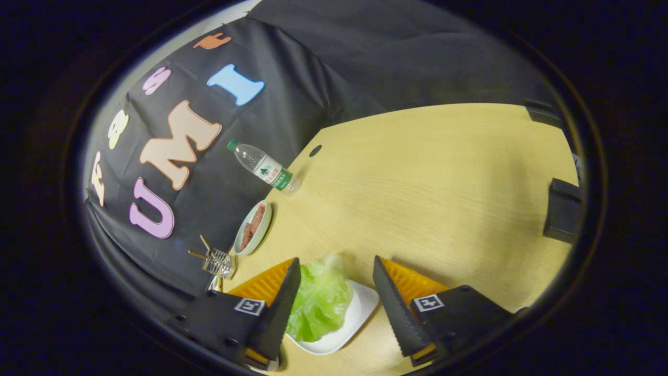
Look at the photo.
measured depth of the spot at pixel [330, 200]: 31.1 cm.
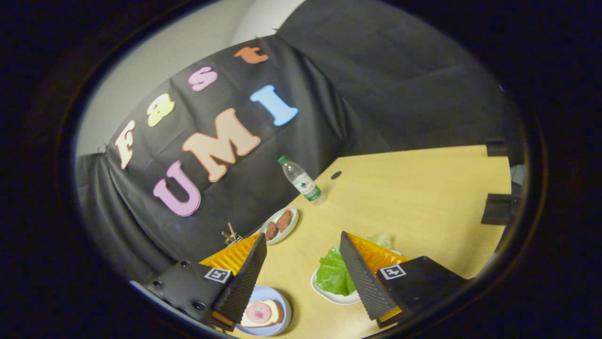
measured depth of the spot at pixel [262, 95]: 85.3 cm.
